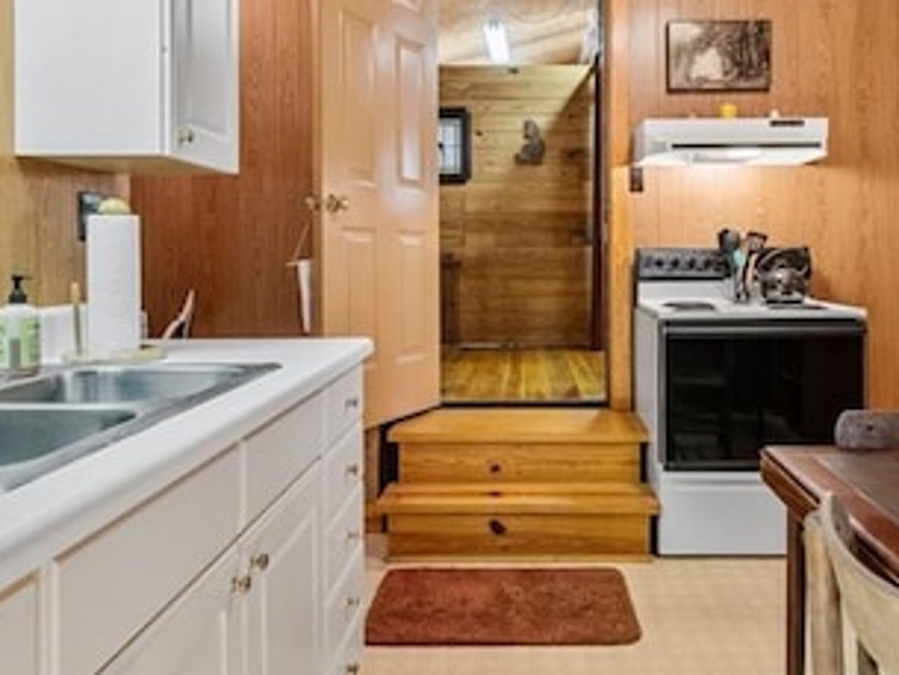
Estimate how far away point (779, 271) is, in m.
3.637
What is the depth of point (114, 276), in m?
1.863
